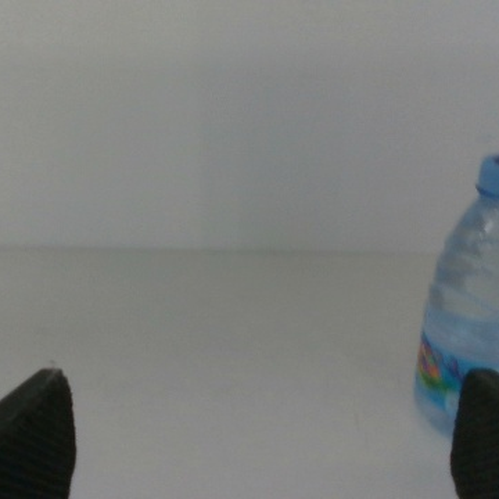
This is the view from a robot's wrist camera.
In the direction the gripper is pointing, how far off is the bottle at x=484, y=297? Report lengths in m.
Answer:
Around 0.205 m forward.
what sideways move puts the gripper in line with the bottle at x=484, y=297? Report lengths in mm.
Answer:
I'd say 127 mm to the right.
